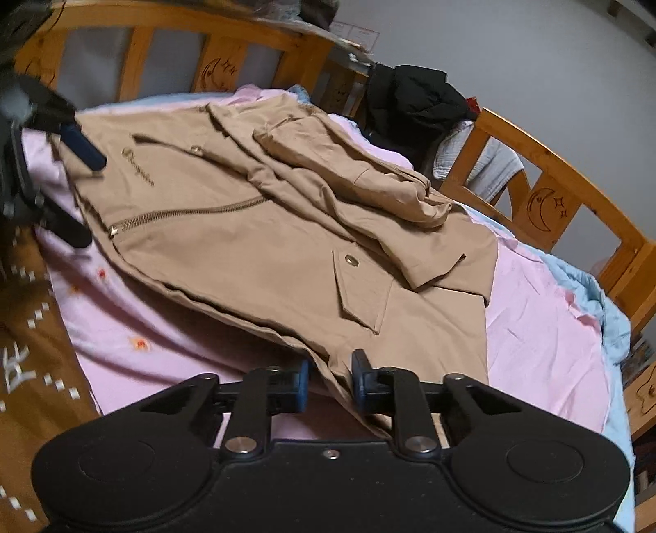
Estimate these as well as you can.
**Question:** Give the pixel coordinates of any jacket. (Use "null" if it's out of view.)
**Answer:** column 254, row 246

